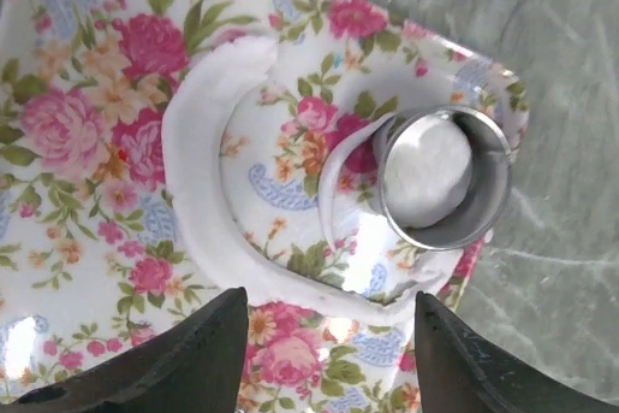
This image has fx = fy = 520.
Measured from the fingertips, the flowered tray at pixel (71, 279) is 13.3 centimetres away.
